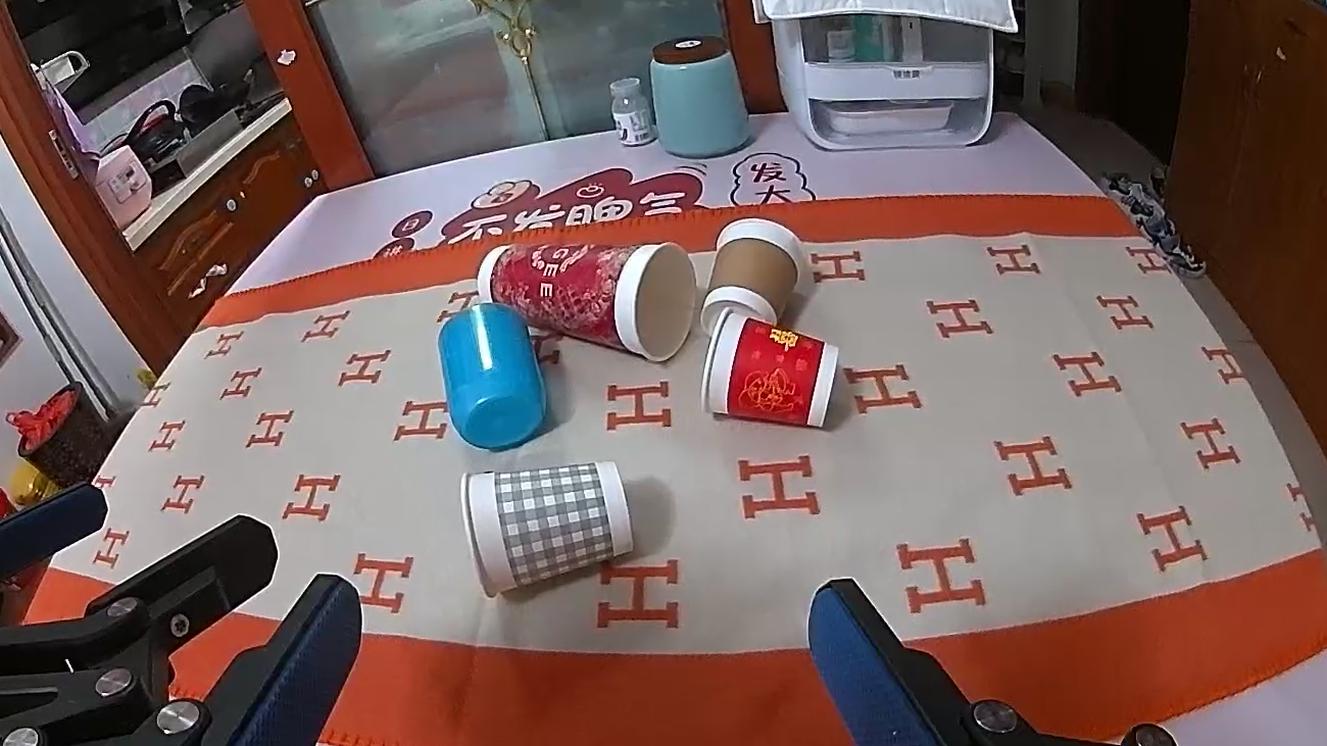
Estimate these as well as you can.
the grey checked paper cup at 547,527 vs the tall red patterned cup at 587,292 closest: the grey checked paper cup
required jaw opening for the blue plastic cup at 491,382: 6.9 cm
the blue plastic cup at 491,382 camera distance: 42.3 cm
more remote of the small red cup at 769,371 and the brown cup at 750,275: the brown cup
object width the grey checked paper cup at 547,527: 8.7 cm
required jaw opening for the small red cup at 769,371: 8.2 cm
